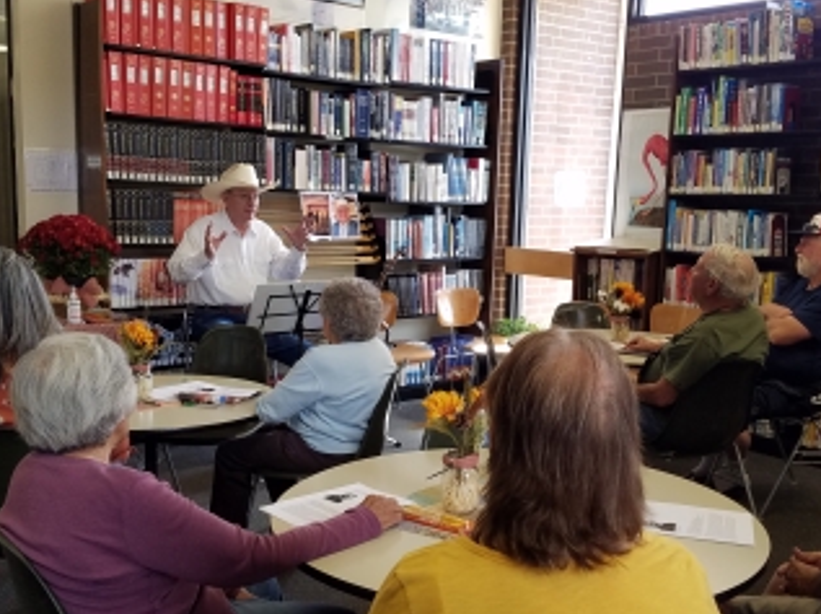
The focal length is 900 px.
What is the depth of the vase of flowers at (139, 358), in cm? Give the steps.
Opposite edges: (122, 323), (147, 397)
True span ≈ 27.1 cm
Span in the image = √((147 − 122)² + (397 − 323)²) = 78 px
Distance = focal length × true span / span in the image = 900 × 27.1 / 78 = 312.7 cm
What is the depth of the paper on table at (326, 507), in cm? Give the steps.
Opposite edges: (261, 509), (410, 501)
True span ≈ 35.0 cm
Span in the image = √((410 − 261)² + (509 − 501)²) = 149 px
Distance = focal length × true span / span in the image = 900 × 35.0 / 149 = 211.4 cm
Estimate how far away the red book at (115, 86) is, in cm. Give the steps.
Opposite edges: (112, 51), (114, 112)
True span ≈ 33.9 cm
Span in the image = √((114 − 112)² + (112 − 51)²) = 61 px
Distance = focal length × true span / span in the image = 900 × 33.9 / 61 = 500.2 cm
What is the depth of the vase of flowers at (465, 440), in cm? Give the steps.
Opposite edges: (454, 390), (464, 515)
True span ≈ 29.2 cm
Span in the image = √((464 − 454)² + (515 − 390)²) = 125 px
Distance = focal length × true span / span in the image = 900 × 29.2 / 125 = 210.2 cm
